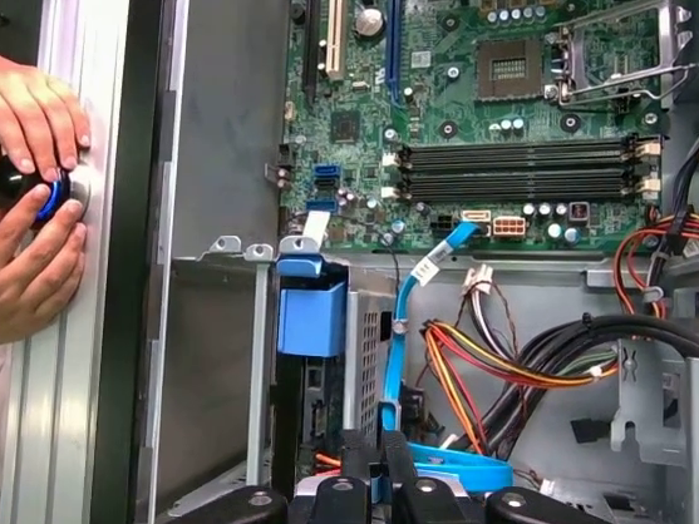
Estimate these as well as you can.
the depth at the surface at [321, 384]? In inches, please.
Looks like 7.8in.

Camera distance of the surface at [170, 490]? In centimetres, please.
23.1cm or so.

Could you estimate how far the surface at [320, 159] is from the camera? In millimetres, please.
Its depth is about 352mm.

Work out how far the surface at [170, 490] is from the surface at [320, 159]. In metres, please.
About 0.226m apart.

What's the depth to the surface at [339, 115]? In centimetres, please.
Approximately 35.0cm.

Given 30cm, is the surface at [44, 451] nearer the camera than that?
No.

